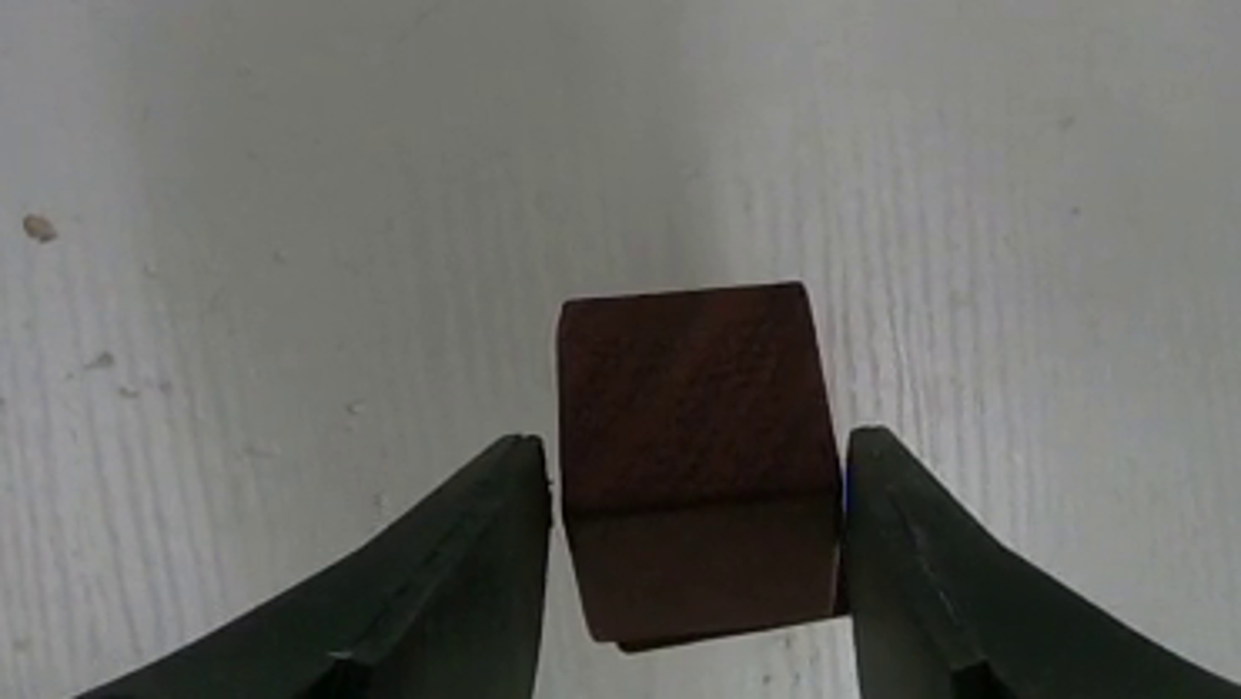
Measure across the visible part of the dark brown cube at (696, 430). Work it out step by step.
Physical size: about 4.1 cm
Opposite edges: (685, 294), (713, 637)
Apparent size = sqrt((713 - 685)^2 + (637 - 294)^2) = 344 px
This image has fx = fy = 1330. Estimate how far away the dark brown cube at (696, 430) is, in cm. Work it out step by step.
Distance = focal length * physical size / apparent size = 1330 * 4.1 / 344 = 15.9 cm
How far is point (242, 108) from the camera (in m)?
0.22
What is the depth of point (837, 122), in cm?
22.9
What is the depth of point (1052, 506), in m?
0.24
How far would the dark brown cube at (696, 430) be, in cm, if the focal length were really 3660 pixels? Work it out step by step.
Distance = focal length * physical size / apparent size = 3660 * 4.1 / 344 = 43.6 cm
